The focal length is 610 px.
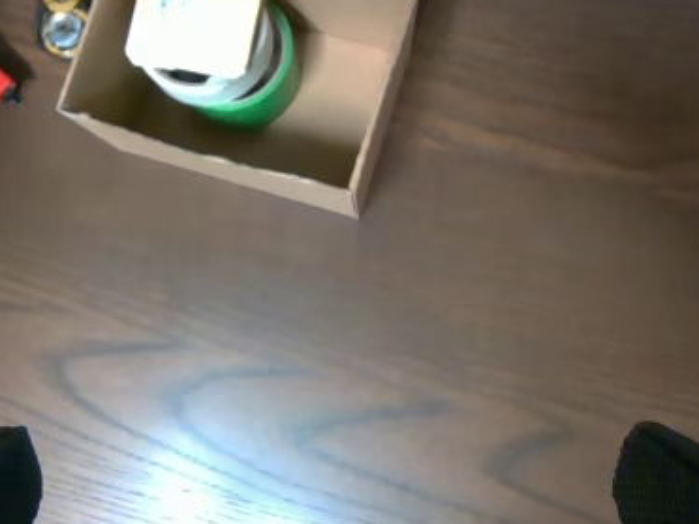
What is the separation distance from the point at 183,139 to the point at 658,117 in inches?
13.76

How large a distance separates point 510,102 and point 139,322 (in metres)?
0.317

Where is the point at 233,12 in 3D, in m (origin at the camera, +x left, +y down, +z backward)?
(0.070, -0.151, -0.363)

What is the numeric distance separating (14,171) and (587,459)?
1.547 feet

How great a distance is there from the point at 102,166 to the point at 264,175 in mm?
163

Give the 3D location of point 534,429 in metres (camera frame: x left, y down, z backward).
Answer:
(-0.128, 0.116, -0.429)

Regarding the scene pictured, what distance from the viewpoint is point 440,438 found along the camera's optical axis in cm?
43.1

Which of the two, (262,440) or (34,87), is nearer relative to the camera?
(262,440)

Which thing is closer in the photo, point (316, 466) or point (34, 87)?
point (316, 466)

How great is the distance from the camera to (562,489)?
0.425 meters

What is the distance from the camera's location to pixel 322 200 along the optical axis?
0.405m

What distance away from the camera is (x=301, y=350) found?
440mm

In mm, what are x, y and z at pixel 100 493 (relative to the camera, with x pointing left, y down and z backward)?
(181, 168, -437)

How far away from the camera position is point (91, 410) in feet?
1.451

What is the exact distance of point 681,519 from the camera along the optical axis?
0.081 m

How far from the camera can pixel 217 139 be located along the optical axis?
45.6cm

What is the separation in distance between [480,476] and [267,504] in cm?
15.0

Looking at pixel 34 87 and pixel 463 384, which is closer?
pixel 463 384

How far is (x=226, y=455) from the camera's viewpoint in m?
0.436

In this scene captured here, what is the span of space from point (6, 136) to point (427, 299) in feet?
1.142

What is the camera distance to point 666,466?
84mm
